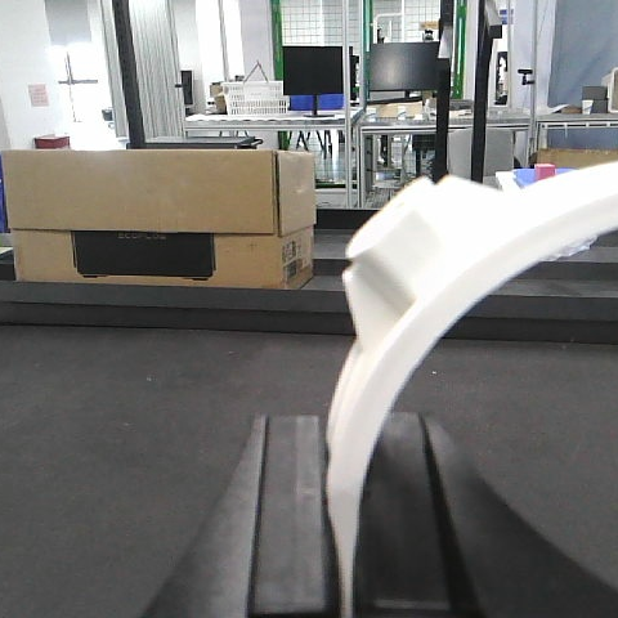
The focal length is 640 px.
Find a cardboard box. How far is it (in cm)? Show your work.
Pixel: (149, 218)
Endpoints: (9, 219), (314, 219)
Size in pixels = 314 - 9 = 305 px
Real size ~ 49.8 cm
Distance from the camera = focal length * real size / size in pixels = 640 * 49.8 / 305 = 104.5 cm
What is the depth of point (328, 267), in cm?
123.5
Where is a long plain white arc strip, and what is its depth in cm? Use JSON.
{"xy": [447, 243], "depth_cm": 8.3}
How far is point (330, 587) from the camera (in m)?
0.071
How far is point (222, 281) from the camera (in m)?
1.018
